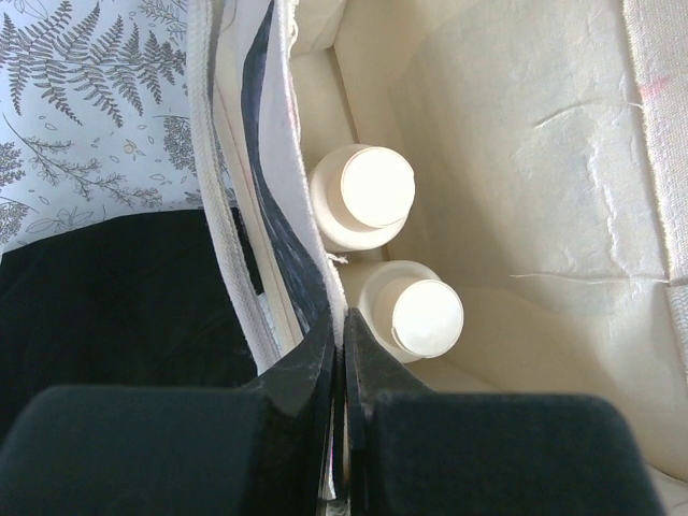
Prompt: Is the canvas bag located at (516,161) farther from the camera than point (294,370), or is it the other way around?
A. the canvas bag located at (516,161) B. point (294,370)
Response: A

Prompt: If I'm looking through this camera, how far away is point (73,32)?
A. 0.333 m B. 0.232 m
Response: A

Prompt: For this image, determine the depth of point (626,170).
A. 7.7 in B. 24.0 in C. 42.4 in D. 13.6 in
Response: A

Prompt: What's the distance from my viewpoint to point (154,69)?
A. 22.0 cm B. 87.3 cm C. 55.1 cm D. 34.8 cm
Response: D

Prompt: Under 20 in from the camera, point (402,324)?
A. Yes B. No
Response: A

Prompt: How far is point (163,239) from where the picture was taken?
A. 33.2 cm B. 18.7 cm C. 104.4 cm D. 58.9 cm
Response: A

